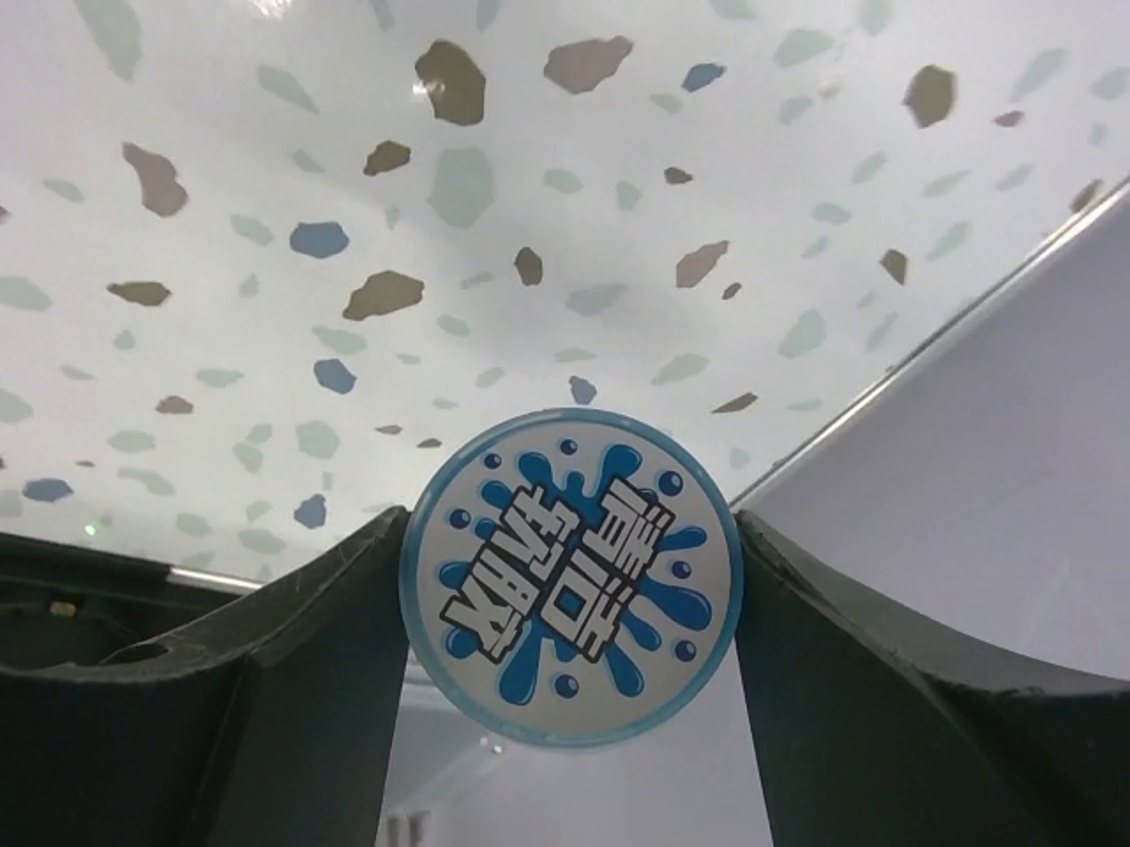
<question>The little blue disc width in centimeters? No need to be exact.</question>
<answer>6 centimetres</answer>
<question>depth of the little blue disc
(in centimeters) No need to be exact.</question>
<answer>12 centimetres</answer>
